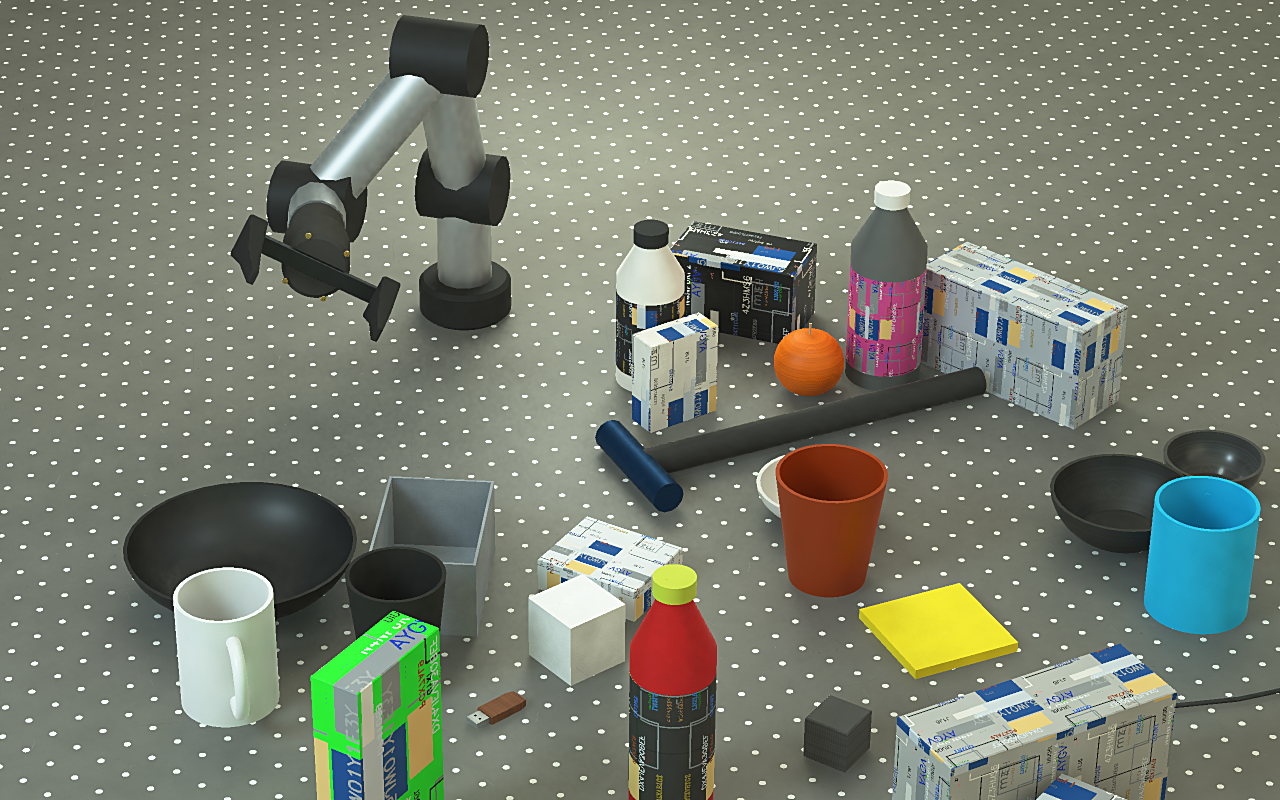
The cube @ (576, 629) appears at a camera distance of 7.6 feet.
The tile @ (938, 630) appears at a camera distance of 7.8 feet.
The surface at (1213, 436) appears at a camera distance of 8.5 feet.
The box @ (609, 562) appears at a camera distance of 8.0 feet.
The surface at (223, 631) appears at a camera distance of 7.4 feet.
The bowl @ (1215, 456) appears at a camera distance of 8.5 feet.
